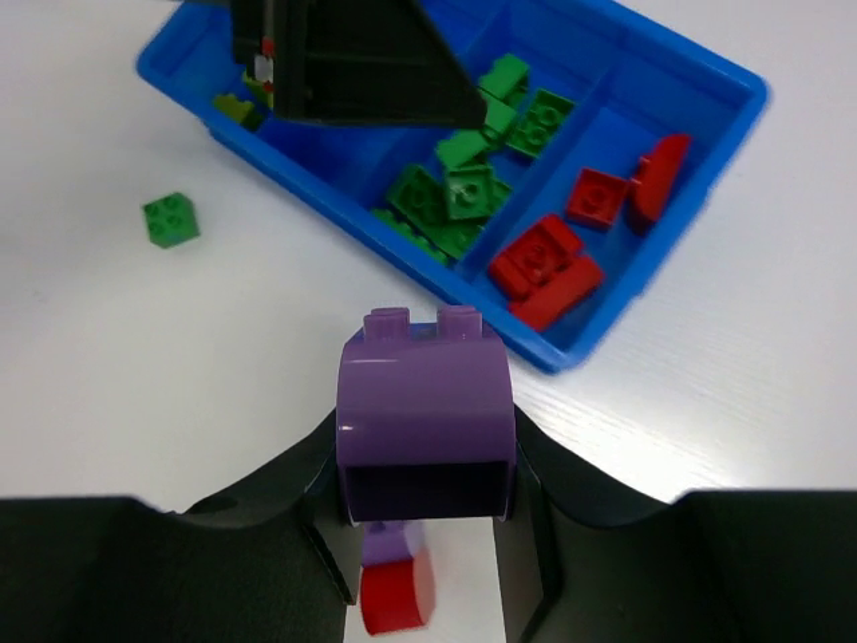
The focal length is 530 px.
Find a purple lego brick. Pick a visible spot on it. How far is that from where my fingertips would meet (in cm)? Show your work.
Where the fingertips would meet: at (428, 404), depth ≈ 14.9 cm
Purple lego brick: at (423, 395), depth ≈ 10.1 cm
Ahead = object depth - fingertip depth = 10.1 - 14.9 = -4.8 cm
Right of the fingertips ≈ 0.0 cm
Down from the fingertips ≈ -0.9 cm
Total distance = √(ahead² + right² + down²) = √((-4.8)² + 0.0² + (-0.9)²) = 4.9 cm
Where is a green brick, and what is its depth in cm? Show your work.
Location: (170, 220)
Edges: (163, 198), (178, 244)
Apparent span = √((178 - 163)² + (244 - 198)²) = 48 px
Real span ≈ 3.6 cm
Distance = focal length · real span / apparent span = 530 · 3.6 / 48 = 39.8 cm
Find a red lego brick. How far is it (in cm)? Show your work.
Location: (596, 200)
Edges: (586, 225), (606, 174)
Apparent span = √((606 - 586)² + (225 - 174)²) = 55 px
Real span ≈ 3.6 cm
Distance = focal length · real span / apparent span = 530 · 3.6 / 55 = 34.7 cm
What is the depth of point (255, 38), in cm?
19.7
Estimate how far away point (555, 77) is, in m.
0.385
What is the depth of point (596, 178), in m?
0.350
